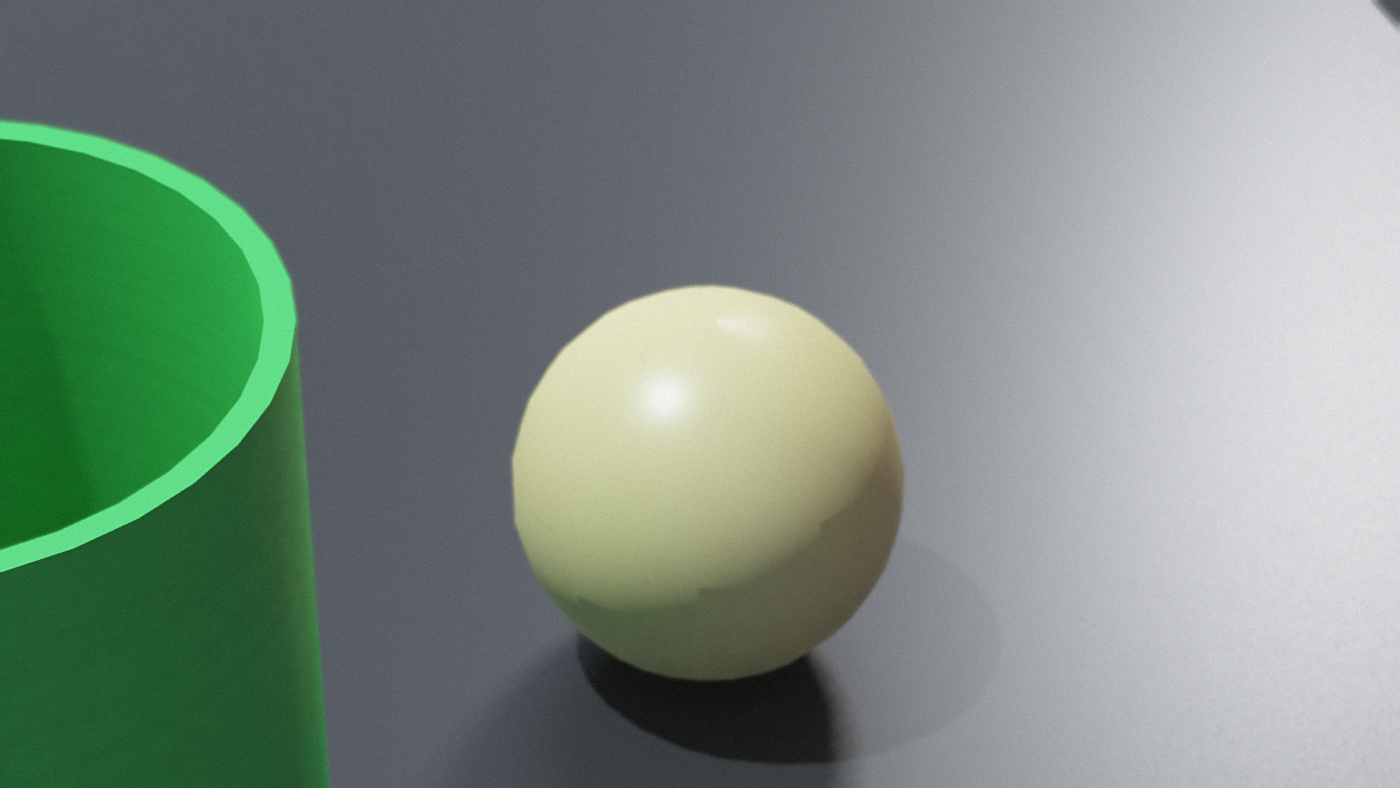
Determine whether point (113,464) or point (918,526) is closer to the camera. Point (113,464).
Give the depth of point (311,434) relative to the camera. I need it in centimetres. Around 56.8 centimetres.
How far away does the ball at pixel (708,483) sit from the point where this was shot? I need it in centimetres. Around 49.7 centimetres.
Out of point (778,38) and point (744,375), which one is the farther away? Point (778,38).
